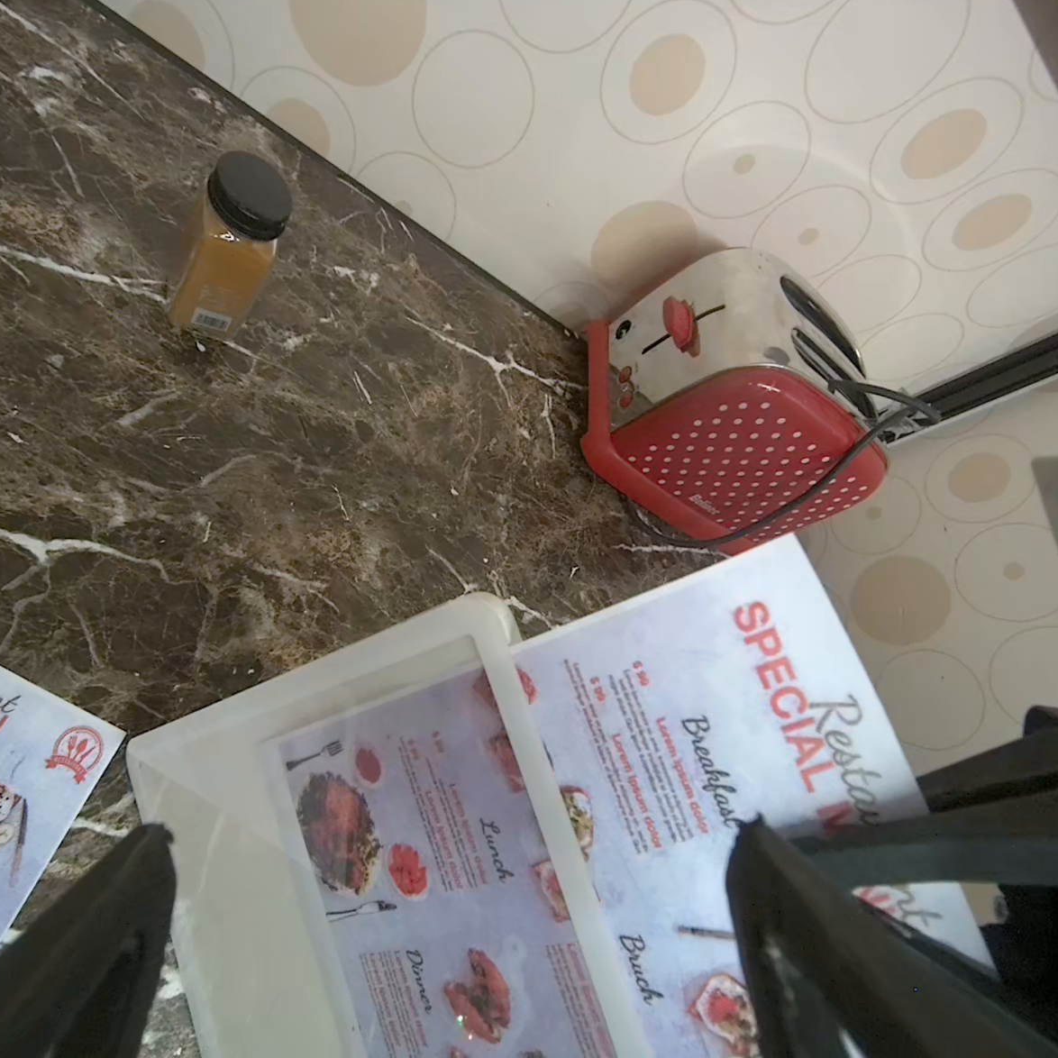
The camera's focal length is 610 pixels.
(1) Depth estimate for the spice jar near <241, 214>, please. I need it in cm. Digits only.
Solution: 31.6
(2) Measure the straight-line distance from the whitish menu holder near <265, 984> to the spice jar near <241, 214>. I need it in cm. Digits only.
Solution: 33.2
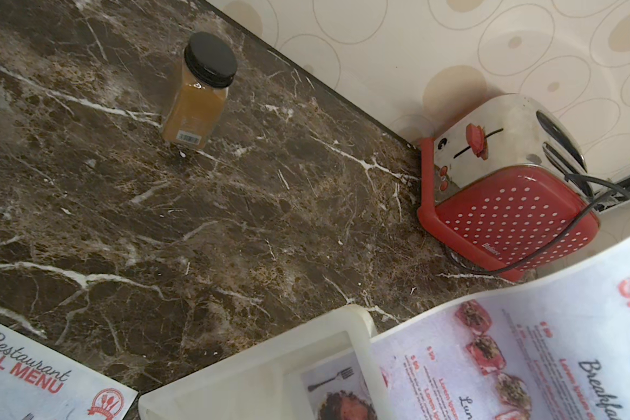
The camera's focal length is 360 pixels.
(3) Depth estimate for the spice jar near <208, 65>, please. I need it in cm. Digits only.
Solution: 30.5
